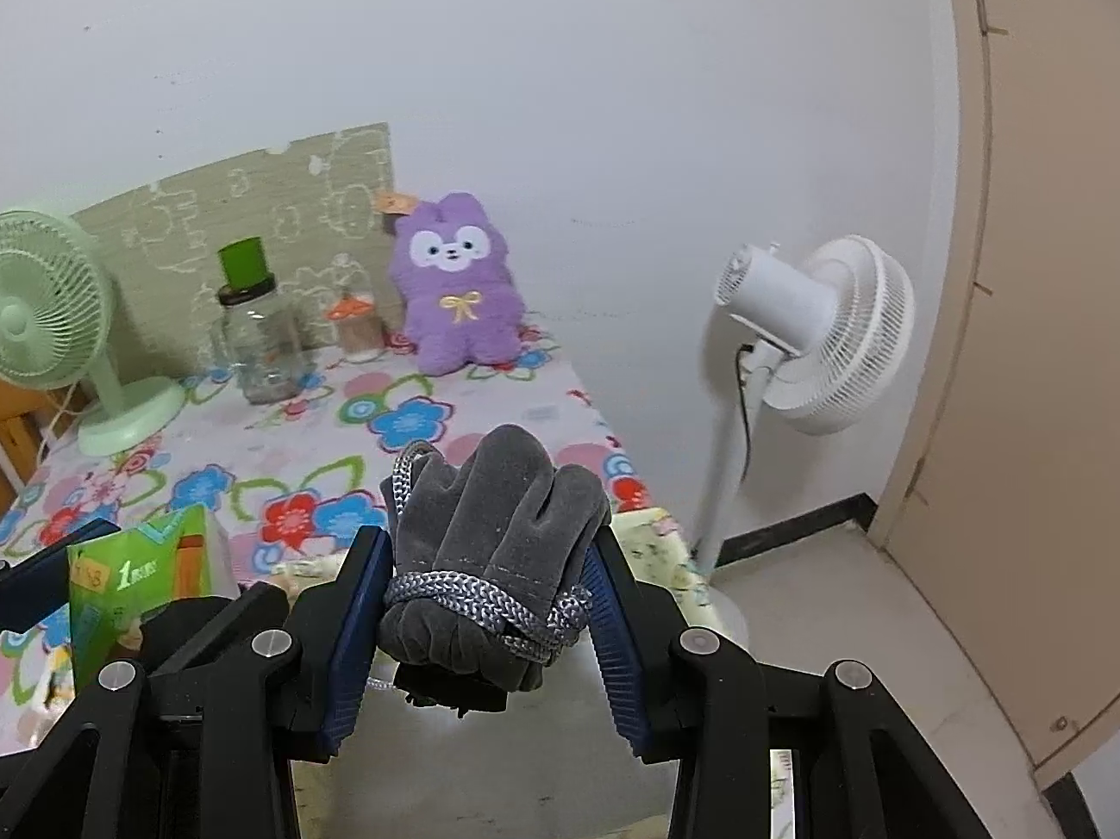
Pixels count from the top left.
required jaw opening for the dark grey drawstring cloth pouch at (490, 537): 4.1 centimetres
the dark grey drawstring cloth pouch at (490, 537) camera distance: 10.4 centimetres
